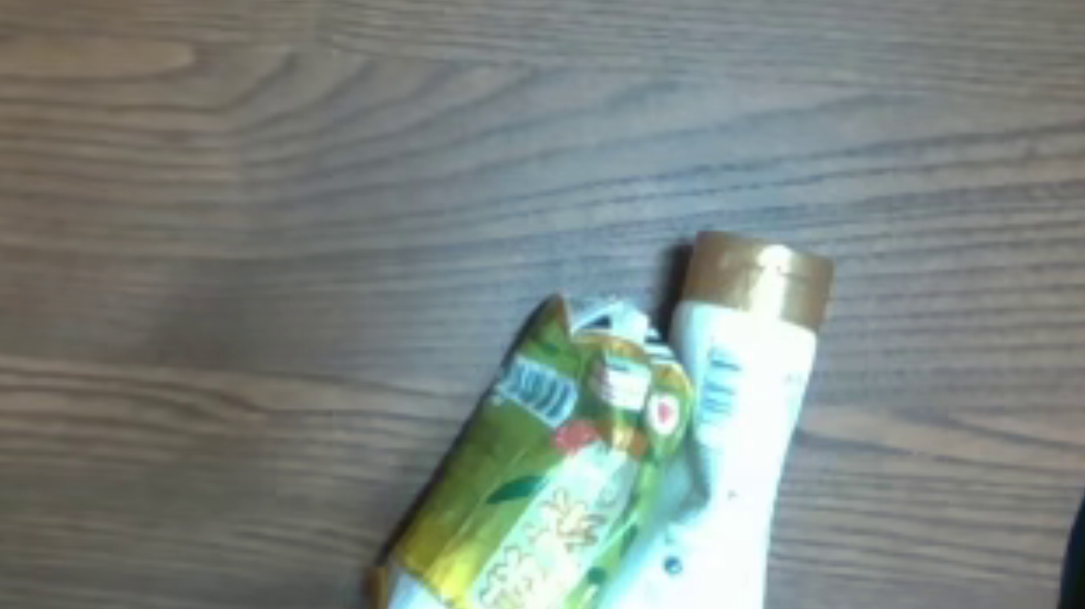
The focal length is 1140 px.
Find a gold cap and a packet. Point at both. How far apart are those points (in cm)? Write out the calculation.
Gold cap: at (750, 274), depth ≈ 37.7 cm
Packet: at (502, 558), depth ≈ 36.0 cm
Difference across the image ≈ 12.1 cm
Depth difference = 37.7 - 36.0 = 1.7 cm
Total distance = √(difference across the image² + depth difference²) = √(12.1² + 1.7²) = 12.2 cm
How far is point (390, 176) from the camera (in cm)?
43.1
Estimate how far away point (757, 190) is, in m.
0.431
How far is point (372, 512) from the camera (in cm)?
40.5
